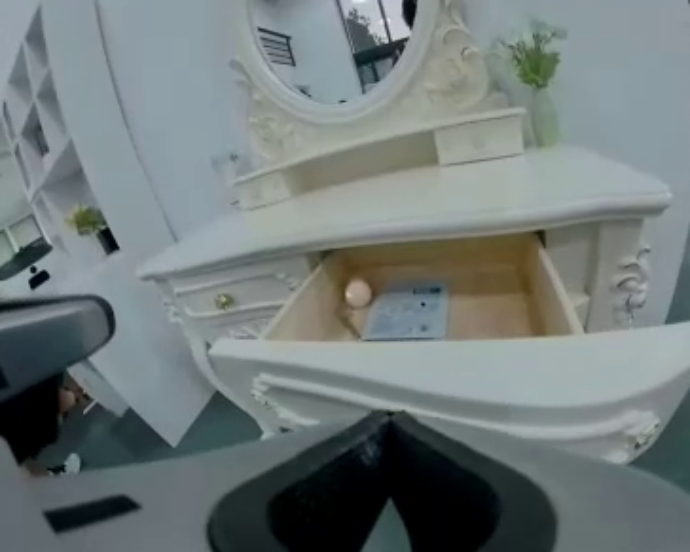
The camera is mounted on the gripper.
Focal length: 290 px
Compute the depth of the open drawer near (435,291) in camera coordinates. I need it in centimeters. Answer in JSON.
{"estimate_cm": 40.6}
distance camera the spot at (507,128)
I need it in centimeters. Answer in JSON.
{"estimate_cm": 44.6}
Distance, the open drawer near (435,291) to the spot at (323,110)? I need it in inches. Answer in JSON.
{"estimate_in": 21.7}
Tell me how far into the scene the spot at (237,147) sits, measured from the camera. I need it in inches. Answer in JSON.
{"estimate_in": 32.4}
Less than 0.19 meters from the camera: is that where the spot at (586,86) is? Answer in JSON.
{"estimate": false}
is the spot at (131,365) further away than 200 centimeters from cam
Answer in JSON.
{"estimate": false}
